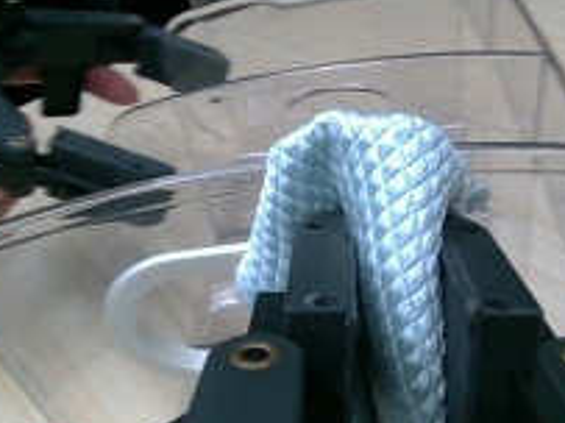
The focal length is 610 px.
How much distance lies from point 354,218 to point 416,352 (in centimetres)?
2.2

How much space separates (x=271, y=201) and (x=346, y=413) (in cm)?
4.4

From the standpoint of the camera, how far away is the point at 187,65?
10.74 inches

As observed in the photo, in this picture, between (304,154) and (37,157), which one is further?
(37,157)

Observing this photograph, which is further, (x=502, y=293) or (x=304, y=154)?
(x=304, y=154)

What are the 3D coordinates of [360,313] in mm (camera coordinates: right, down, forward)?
(12, 15, 90)

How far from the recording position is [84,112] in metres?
0.481

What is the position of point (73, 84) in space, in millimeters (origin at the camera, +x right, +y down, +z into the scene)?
(-90, -55, 269)

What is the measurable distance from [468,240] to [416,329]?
0.016 metres

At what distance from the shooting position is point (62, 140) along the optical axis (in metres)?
0.200

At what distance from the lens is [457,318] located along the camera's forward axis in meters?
0.076

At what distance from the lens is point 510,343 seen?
0.069m

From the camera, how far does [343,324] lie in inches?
2.84

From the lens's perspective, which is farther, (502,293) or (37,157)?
(37,157)

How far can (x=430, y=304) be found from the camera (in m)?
0.084

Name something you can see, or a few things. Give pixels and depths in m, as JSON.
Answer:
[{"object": "cloth", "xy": [363, 173], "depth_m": 0.092}]

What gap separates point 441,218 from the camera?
0.295 feet
